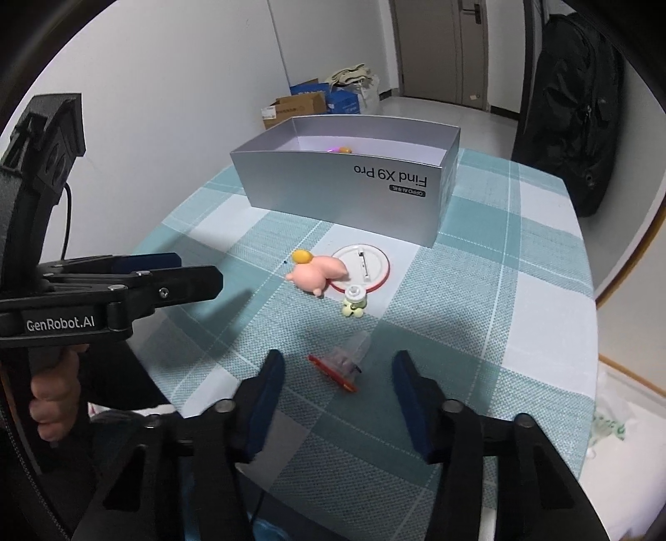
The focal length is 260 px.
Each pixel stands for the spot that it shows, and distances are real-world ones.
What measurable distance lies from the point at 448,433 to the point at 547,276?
146mm

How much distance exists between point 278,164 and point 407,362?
0.542ft

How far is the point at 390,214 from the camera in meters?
0.166

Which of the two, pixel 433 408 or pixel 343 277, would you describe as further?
pixel 343 277

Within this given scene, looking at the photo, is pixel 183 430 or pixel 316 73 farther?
pixel 316 73

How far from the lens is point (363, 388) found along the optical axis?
120mm

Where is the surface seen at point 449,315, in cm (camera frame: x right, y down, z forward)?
(6.2, 1.5, 13.7)

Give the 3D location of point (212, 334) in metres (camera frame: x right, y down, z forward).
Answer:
(-0.083, 0.029, 0.152)

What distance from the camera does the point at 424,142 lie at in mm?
195

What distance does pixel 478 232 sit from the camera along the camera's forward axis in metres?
0.173

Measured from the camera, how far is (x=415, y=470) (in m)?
0.091

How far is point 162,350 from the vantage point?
0.148 m

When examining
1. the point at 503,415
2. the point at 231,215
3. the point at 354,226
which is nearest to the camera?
the point at 503,415

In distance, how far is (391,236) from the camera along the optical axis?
181 millimetres

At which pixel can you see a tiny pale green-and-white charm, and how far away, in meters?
(354,301), 0.143 meters

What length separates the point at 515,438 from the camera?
54mm

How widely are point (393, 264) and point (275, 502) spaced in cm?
15.6

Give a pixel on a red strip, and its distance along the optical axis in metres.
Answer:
(341, 364), 0.113 metres

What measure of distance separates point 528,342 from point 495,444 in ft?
0.274
